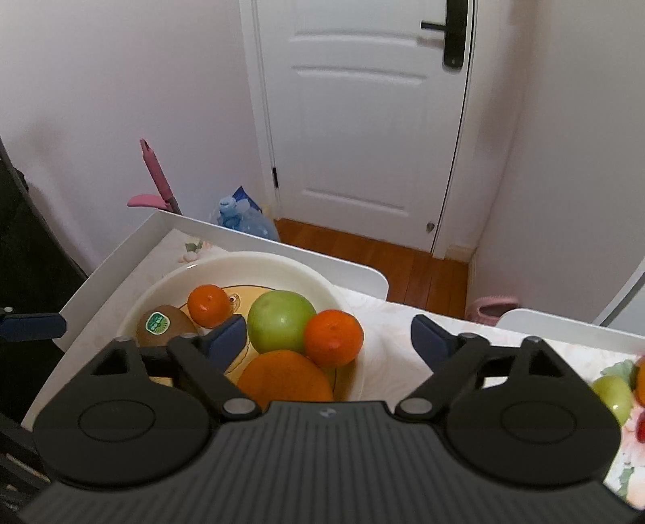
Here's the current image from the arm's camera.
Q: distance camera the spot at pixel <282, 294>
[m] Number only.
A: 0.206
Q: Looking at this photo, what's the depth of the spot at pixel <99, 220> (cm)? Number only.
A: 62.4
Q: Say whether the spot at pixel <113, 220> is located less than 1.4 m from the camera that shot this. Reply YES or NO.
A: YES.
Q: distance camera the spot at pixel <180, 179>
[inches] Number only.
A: 34.9
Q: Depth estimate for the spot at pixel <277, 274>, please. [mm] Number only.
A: 258
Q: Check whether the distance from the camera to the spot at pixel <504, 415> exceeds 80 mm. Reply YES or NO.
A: NO.
